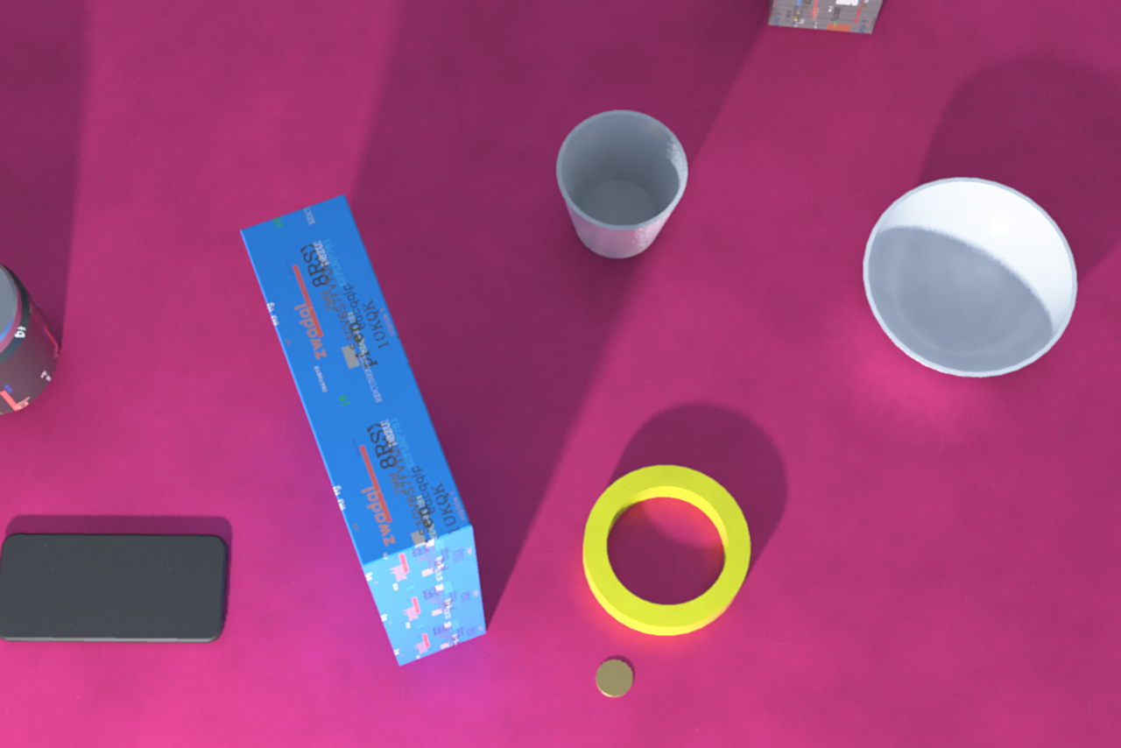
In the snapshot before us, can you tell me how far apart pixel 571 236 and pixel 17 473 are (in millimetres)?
392

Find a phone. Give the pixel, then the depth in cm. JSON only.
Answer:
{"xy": [112, 588], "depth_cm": 122.3}

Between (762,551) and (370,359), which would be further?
(762,551)

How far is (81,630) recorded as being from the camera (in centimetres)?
121.4

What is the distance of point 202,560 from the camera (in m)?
1.23

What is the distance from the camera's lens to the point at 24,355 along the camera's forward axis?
1209 mm

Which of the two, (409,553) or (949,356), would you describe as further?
(949,356)

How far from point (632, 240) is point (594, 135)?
7.3cm

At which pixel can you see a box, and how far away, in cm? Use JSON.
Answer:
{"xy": [370, 426], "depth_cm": 97.8}

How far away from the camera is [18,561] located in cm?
122.7

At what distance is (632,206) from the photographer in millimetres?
1313

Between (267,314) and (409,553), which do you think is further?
(267,314)

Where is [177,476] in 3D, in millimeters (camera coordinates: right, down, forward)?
(-246, 65, 1255)

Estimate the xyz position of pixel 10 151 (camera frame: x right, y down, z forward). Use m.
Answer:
(-0.373, -0.150, 1.325)

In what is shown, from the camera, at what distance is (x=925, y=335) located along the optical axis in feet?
4.22

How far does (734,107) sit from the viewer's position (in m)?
1.34

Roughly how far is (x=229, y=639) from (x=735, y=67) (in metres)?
0.52

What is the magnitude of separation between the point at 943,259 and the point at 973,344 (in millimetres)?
62

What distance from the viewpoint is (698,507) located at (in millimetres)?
1252
